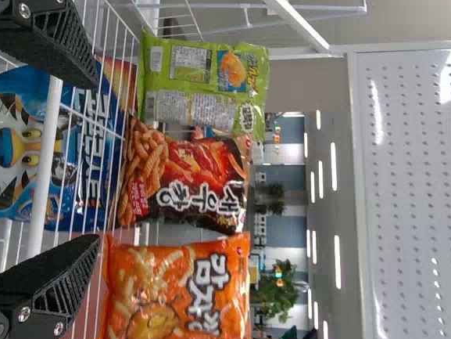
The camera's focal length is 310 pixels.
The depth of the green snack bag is 19.3 inches.
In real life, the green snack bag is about 8.4 inches long.
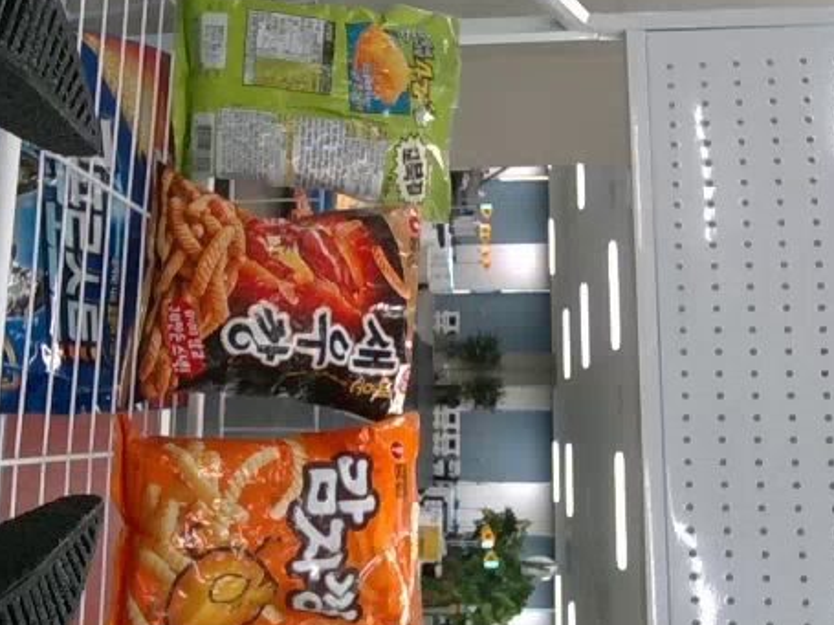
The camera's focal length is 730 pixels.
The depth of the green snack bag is 20.8 inches.
